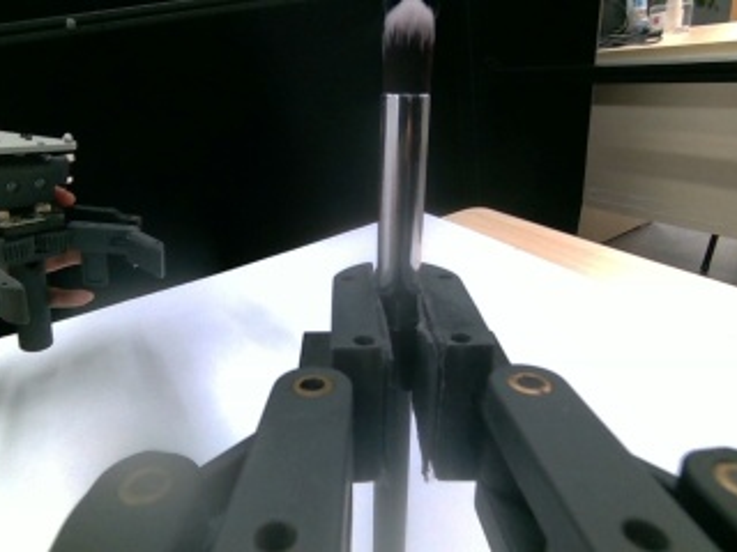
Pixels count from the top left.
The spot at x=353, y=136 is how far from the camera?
About 146.0cm from the camera.
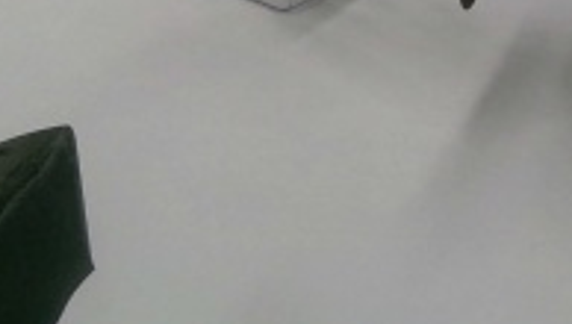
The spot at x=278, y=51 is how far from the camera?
About 34.9cm from the camera.
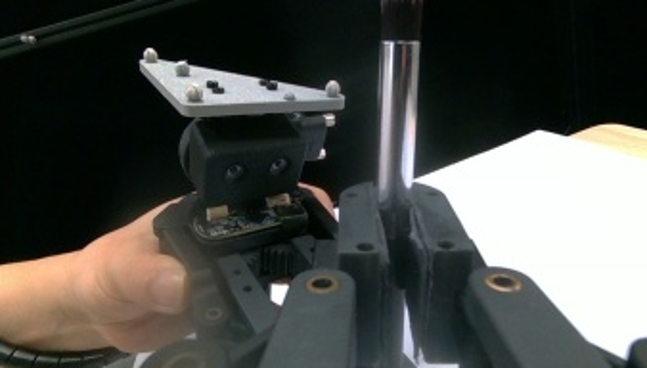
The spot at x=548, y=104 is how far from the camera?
About 145.6cm from the camera.
